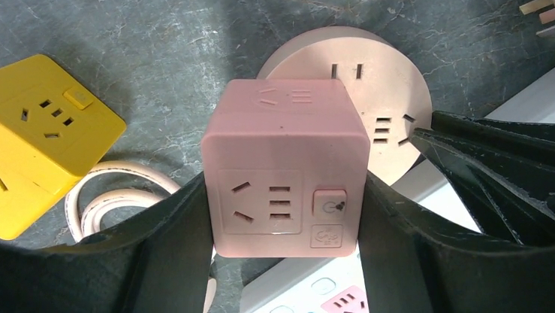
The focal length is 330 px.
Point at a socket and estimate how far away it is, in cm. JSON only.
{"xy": [344, 53], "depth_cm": 15.9}
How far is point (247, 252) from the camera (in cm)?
13.3
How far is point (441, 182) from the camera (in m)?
0.20
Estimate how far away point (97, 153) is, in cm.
16.4
